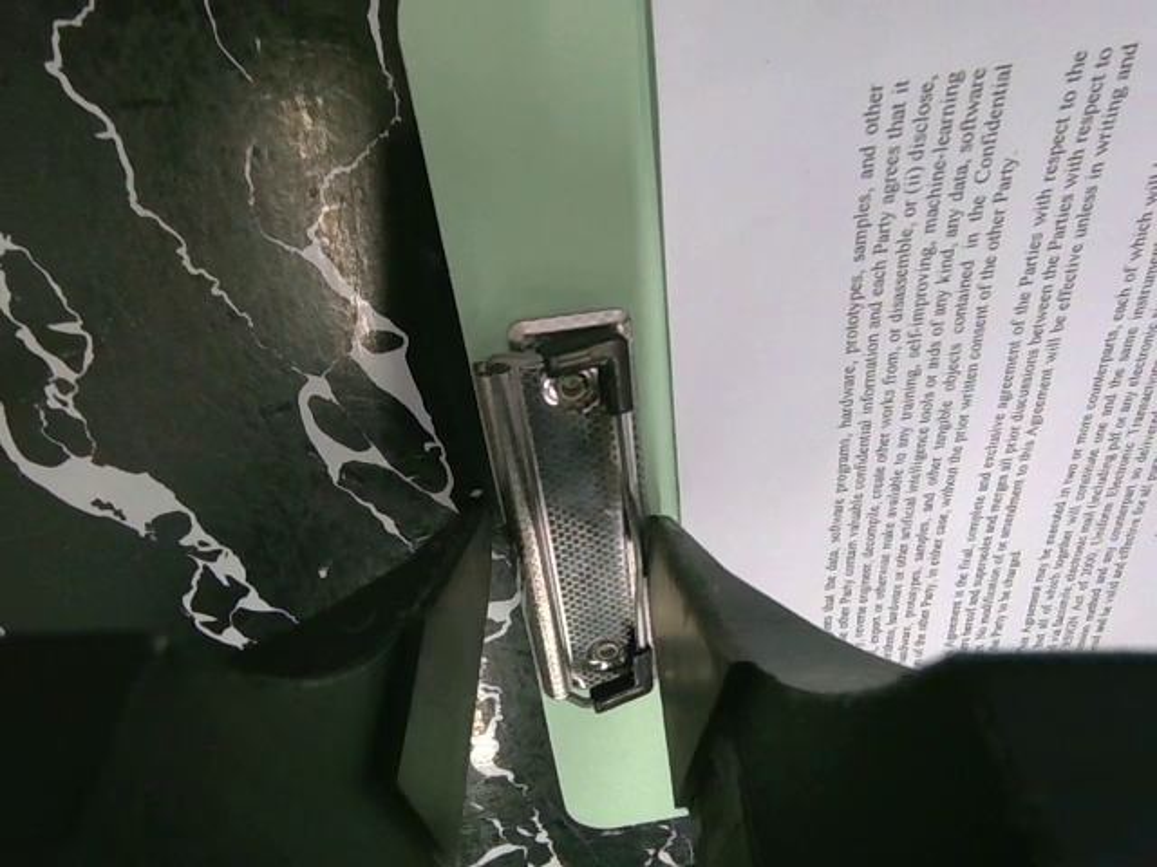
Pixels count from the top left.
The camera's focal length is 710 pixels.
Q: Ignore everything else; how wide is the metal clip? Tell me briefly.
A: Around 2.5 cm, I'd say.
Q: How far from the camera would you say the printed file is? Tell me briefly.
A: Looks like 13.3 cm.
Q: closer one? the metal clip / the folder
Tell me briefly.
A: Looks like the folder.
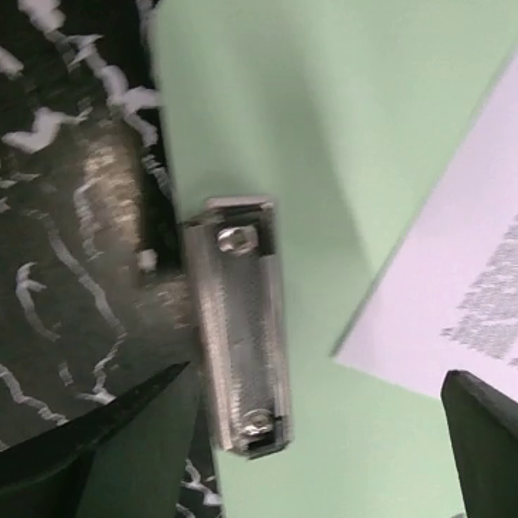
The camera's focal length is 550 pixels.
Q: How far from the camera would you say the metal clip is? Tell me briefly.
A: Looks like 19.1 cm.
